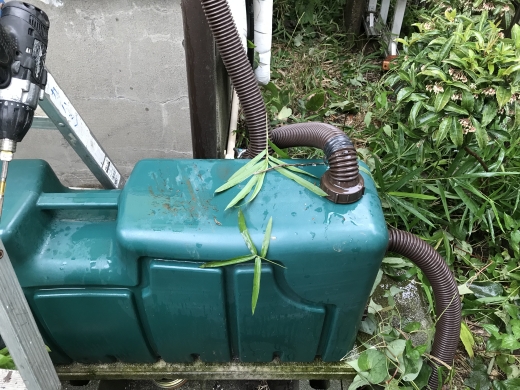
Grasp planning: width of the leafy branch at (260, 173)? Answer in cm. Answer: 20.3
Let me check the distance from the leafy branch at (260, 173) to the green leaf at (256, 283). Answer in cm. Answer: 22.2
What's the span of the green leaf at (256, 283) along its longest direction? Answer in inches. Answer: 4.1
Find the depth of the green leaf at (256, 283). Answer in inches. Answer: 45.3
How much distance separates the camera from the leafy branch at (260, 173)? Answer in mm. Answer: 1225
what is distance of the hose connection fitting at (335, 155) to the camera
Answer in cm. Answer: 117.7
